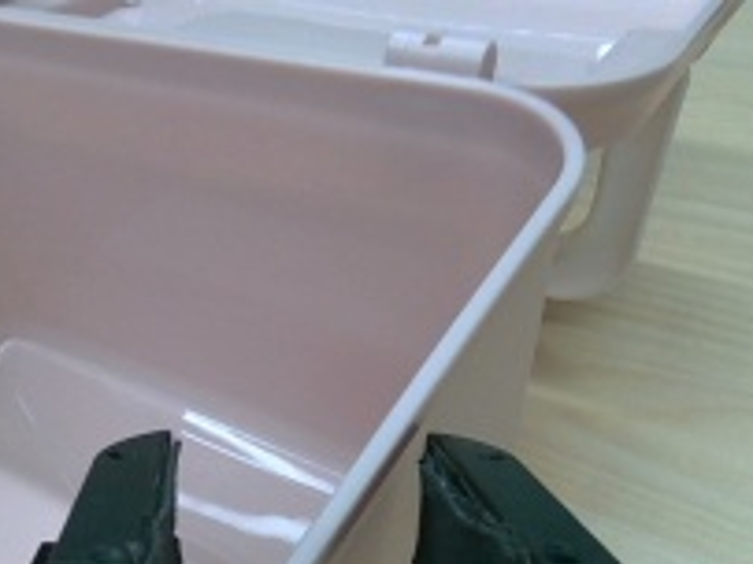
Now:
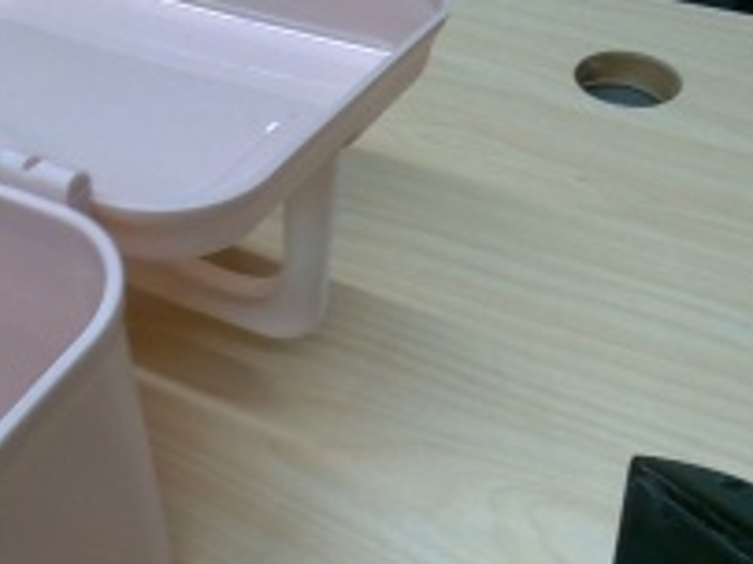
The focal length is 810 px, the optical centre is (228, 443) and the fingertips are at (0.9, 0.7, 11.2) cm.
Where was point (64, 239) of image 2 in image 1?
[487, 119]
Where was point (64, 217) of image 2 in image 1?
[490, 91]
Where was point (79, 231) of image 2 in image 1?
[515, 105]
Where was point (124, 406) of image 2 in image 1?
[531, 324]
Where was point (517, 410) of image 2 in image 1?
out of view
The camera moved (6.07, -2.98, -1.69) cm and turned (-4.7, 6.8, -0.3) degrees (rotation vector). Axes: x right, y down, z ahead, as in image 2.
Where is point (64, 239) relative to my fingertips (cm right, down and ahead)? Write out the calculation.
In image 1: (487, 119)
Lens distortion: small
Without the rotation = (487, 119) rotated by (4.7, -6.8, 0.3) degrees = (394, 52)
Parallax in x = 394 - 64 = 330 px
Pixels from centre = 394 - 228 = 166 px
Depth = (focal length × move right - pixels from centre × move ahead) / parallax = (810 × 6.07 - 166 × (-1.69)) / 330 = (4916.7 - (-280.54)) / 330 = 5197.24 / 330 = 15.7 cm
Right of the camera = (x - centre x) × depth / focal length = (64 - 228) × 15.7 / 810 = -3.2 cm
Down from the camera = (y - centre y) × depth / focal length = (239 - 443) × 15.7 / 810 = -4.0 cm
From the fingertips = (right, down, depth) - fingertips = (-3.2, -4.0, 15.7) - (0.9, 0.7, 11.2) = (-4.1, -4.7, 4.5) cm
Between the fingers? no
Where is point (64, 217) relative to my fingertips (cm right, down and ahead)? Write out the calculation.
In image 1: (490, 91)
Lens distortion: small
Without the rotation = (490, 91) rotated by (4.7, -6.8, 0.3) degrees = (397, 23)
Parallax in x = 397 - 64 = 333 px
Pixels from centre = 397 - 228 = 169 px
Depth = (focal length × move right - pixels from centre × move ahead) / parallax = (810 × 6.07 - 169 × (-1.69)) / 333 = (4916.7 - (-285.61)) / 333 = 5202.31 / 333 = 15.6 cm
Right of the camera = (x - centre x) × depth / focal length = (64 - 228) × 15.6 / 810 = -3.2 cm
Down from the camera = (y - centre y) × depth / focal length = (217 - 443) × 15.6 / 810 = -4.4 cm
From the fingertips = (right, down, depth) - fingertips = (-3.2, -4.4, 15.6) - (0.9, 0.7, 11.2) = (-4.1, -5.1, 4.4) cm
Between the fingers? no
